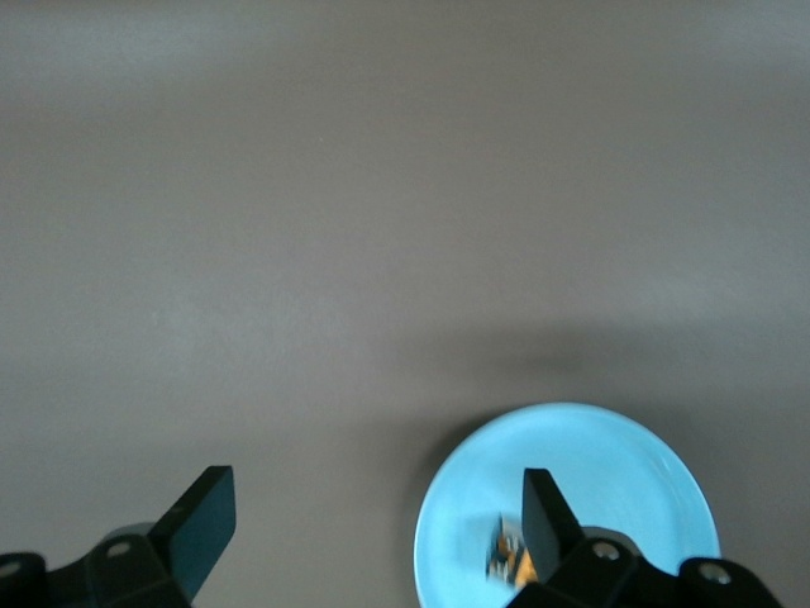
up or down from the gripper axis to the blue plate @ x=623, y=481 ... down
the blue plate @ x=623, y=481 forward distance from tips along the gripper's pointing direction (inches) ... 5.7
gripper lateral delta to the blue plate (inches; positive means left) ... -5.8
